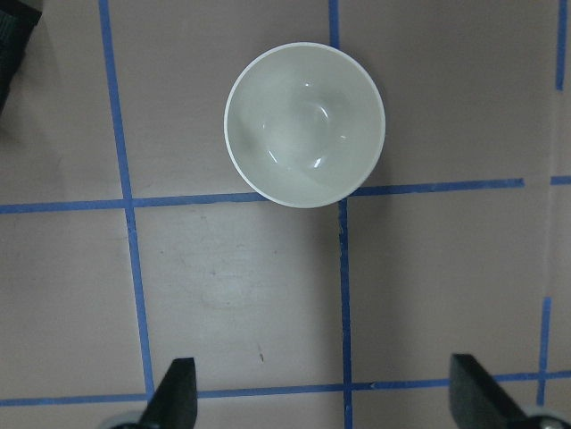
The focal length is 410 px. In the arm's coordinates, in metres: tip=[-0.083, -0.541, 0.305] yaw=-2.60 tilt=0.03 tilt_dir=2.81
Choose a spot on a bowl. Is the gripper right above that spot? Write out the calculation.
Bowl: pixel (304, 115)
Where the gripper would land: (295, 228)
Gap right in the picture ≈ 0.013 m
Gap up in the picture ≈ 0.126 m
Picture right, in the arm's axes = (cos(yaw), sin(yaw)) = (cos(-2.60), sin(-2.60)) = (-0.857, -0.516)
Picture up, in the arm's axes = (-sin(yaw), cos(yaw)) = (0.516, -0.857)
Move = gap right × picture right + gap up × picture up = 0.013 × (-0.857, -0.516) + 0.126 × (0.516, -0.857) = (0.054, -0.115) m
Target = tip + move = (-0.083, -0.541) + (0.054, -0.115) = (-0.029, -0.656) m
Length of the move = √(0.054² + (-0.115)²) = 0.127 m
Lined up (within 0.02 m)? 0.127 ≥ 0.02, so no
